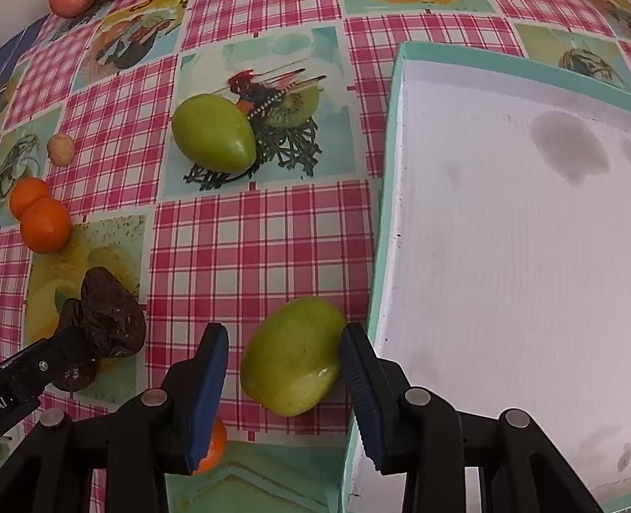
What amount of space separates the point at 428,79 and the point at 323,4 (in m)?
0.103

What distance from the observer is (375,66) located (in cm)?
18.9

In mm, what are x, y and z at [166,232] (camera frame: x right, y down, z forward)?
(-85, -13, 184)

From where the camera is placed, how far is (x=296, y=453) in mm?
146

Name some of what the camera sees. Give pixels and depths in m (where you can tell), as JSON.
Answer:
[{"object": "green fruit", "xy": [294, 358], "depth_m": 0.117}, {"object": "teal tray", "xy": [387, 206], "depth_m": 0.139}, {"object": "small orange", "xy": [215, 446]}]

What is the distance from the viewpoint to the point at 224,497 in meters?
0.142

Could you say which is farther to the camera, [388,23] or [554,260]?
[388,23]

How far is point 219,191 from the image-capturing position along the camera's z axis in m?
0.184

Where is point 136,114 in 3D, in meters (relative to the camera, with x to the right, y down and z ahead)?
(-0.128, -0.103, 0.210)

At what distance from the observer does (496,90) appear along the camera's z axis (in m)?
0.171

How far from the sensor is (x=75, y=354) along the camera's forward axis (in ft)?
0.451

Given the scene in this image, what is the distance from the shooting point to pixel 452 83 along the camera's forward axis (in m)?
0.175

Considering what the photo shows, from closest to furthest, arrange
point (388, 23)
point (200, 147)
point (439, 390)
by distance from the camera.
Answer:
point (439, 390) → point (200, 147) → point (388, 23)

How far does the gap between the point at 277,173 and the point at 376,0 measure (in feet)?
0.513

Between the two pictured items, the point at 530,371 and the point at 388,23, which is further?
the point at 388,23

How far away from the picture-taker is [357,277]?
0.532ft

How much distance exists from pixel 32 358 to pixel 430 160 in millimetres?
213

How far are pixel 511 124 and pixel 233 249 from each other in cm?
17.3
